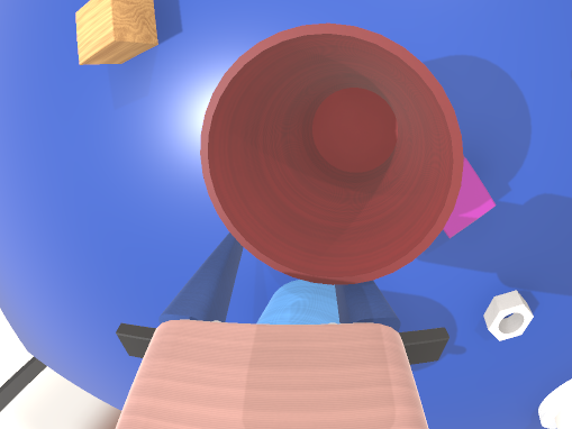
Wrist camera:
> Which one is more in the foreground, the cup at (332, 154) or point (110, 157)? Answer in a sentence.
The cup at (332, 154) is closest.
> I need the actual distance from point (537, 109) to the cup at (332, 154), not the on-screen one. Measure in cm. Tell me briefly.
Around 13.2cm, point to point.
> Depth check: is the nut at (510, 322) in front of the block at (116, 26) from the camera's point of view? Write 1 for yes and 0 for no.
0
